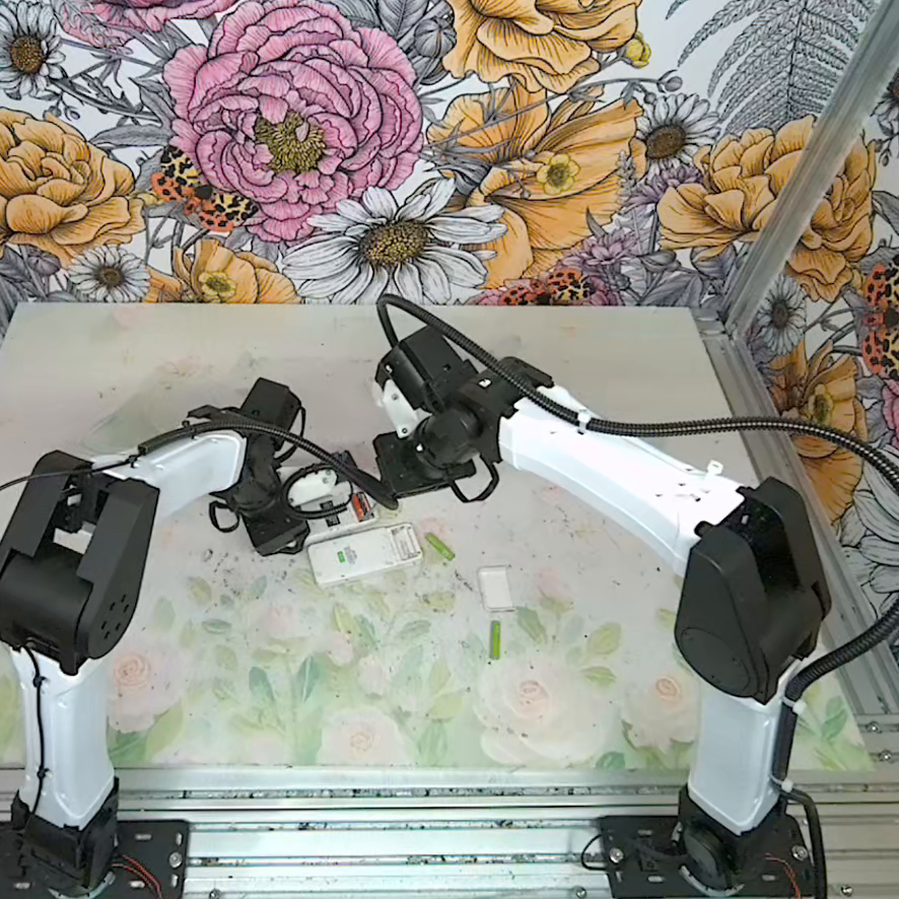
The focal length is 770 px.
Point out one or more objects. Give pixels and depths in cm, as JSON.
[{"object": "white battery cover", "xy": [495, 591], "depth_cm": 94.2}]
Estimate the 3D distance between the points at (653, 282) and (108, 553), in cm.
101.3
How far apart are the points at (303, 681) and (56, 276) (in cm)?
74.1
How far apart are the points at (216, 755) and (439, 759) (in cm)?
23.8
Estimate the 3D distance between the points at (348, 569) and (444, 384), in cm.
34.1
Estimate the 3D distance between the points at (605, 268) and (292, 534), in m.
0.682
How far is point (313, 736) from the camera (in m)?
0.835
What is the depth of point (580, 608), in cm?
93.2
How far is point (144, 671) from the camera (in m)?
0.880
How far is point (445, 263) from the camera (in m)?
1.202
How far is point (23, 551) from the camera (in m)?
0.540
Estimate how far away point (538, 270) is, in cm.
122.0
